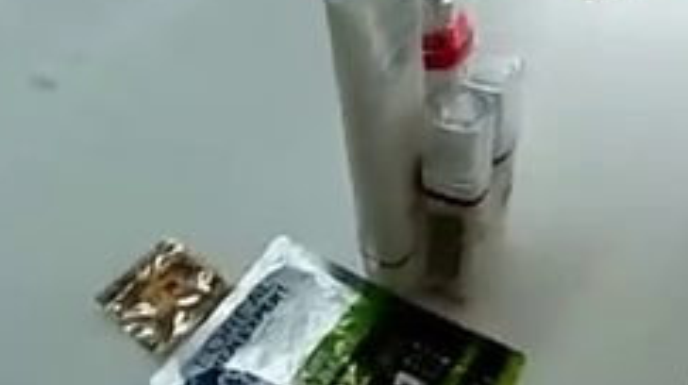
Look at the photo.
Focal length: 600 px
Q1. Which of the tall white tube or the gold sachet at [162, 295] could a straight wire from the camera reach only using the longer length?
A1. The gold sachet.

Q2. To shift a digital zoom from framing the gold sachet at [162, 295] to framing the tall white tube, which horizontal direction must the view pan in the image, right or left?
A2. Right.

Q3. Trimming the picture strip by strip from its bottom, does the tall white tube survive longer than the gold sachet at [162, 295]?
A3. Yes.

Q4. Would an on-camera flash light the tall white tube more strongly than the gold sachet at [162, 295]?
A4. Yes.

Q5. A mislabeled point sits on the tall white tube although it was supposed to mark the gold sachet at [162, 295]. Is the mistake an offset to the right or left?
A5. Right.

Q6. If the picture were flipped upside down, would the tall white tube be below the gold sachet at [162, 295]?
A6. Yes.

